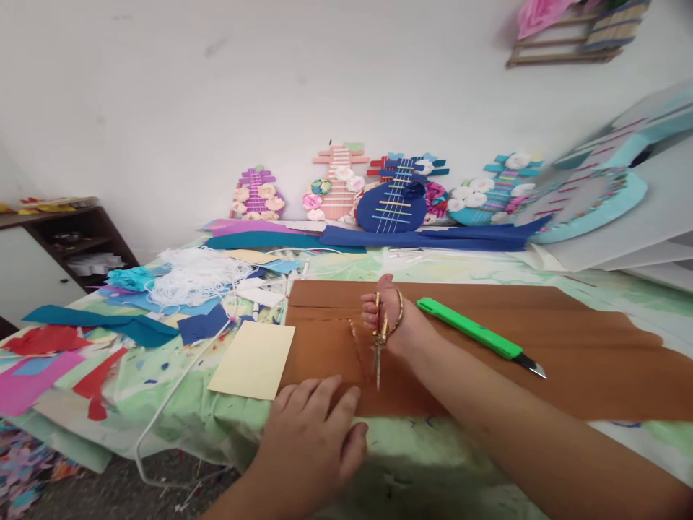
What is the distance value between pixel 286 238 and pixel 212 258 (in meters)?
0.239

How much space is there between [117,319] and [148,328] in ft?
0.231

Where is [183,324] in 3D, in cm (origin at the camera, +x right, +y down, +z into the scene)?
(-27.0, 14.3, 33.2)

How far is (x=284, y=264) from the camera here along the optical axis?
535 mm

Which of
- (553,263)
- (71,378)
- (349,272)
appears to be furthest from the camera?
(553,263)

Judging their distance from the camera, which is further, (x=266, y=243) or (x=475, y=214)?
(x=475, y=214)

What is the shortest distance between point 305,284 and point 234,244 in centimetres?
34.0

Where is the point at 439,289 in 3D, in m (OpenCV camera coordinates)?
(0.179, 0.078, 0.493)

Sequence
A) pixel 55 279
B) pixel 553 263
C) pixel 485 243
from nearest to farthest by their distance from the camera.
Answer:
pixel 553 263 → pixel 485 243 → pixel 55 279

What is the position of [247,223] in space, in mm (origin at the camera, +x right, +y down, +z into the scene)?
(-342, -167, 733)

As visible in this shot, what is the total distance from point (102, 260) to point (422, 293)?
1673mm

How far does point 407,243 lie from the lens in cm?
68.4

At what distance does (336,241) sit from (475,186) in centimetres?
54.6

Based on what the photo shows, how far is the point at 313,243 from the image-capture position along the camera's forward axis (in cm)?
64.6

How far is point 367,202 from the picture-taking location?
726 millimetres

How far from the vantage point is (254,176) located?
0.831 meters

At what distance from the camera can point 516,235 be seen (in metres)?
0.707

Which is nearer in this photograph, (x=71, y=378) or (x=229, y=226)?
(x=71, y=378)

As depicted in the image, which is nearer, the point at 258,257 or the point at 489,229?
the point at 258,257

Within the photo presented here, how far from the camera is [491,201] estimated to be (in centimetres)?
85.8

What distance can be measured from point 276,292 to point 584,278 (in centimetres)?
62.8

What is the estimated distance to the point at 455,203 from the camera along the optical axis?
860mm

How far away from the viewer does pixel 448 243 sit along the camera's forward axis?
68.5 centimetres
